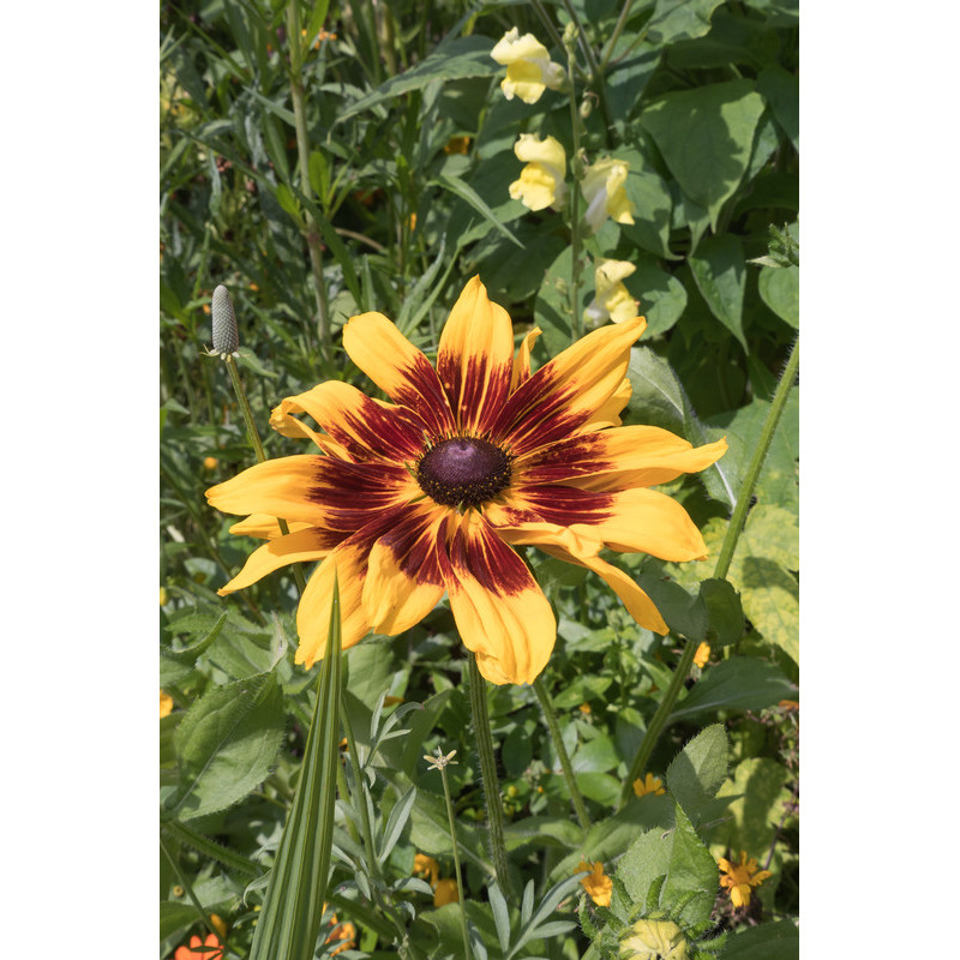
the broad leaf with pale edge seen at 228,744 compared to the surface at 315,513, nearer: The surface at 315,513
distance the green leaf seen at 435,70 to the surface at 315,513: 264 mm
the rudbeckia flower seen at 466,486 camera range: 318 mm
